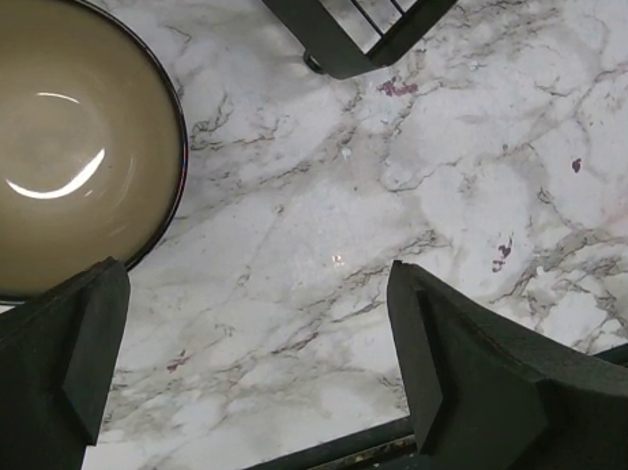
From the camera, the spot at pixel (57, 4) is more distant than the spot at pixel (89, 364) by 3.1 inches.
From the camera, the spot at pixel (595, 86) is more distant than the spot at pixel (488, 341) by 11.0 inches.
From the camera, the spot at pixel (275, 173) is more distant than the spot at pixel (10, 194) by 2.2 inches.
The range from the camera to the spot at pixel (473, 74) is 13.2 inches.
